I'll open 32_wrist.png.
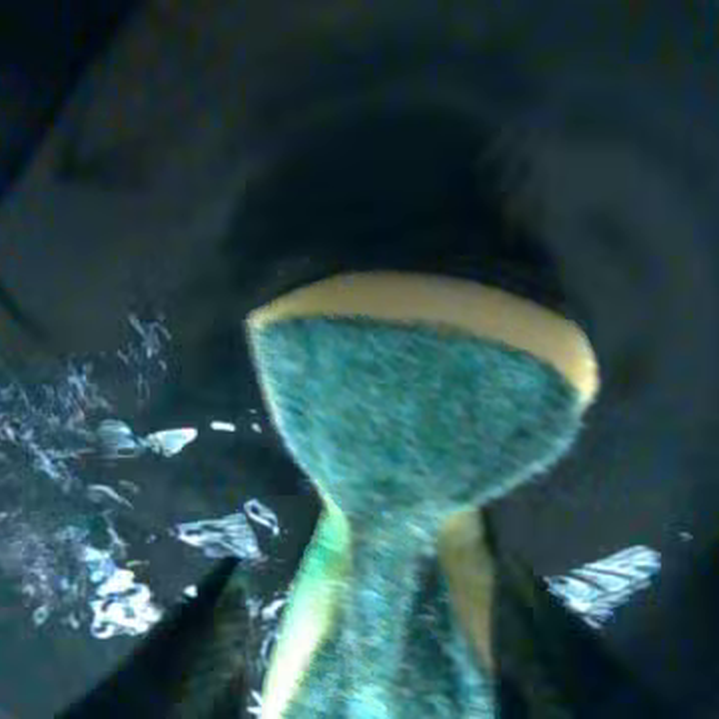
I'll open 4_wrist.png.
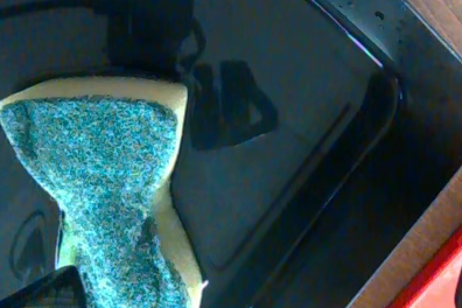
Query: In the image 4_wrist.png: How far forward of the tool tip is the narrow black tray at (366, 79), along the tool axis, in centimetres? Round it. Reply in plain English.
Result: The forward offset of the narrow black tray at (366, 79) from the gripper's fingertips along the tool axis is 9 cm.
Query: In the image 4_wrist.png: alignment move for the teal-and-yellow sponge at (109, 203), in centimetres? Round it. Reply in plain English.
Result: For a straight-on approach to the teal-and-yellow sponge at (109, 203), shift the end effector 5 cm left and 1 cm up.
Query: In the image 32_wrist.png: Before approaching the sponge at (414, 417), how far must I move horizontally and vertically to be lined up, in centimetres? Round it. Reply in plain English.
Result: The sideways and vertical offset from the gripper's axis to the sponge at (414, 417) is 1 cm right and 3 cm up.
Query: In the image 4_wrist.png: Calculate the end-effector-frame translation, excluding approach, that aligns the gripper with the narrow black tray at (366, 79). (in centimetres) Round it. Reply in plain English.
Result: Pointing the fingers straight at the narrow black tray at (366, 79) calls for a shift of 4 cm right and 3 cm up.
